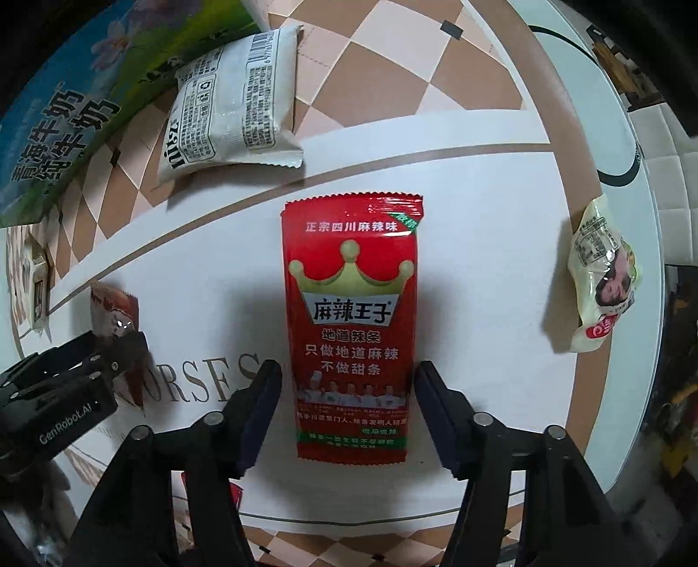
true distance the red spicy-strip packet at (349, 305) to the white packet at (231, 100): 113 mm
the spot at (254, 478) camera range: 143 mm
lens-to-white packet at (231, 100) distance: 95 mm
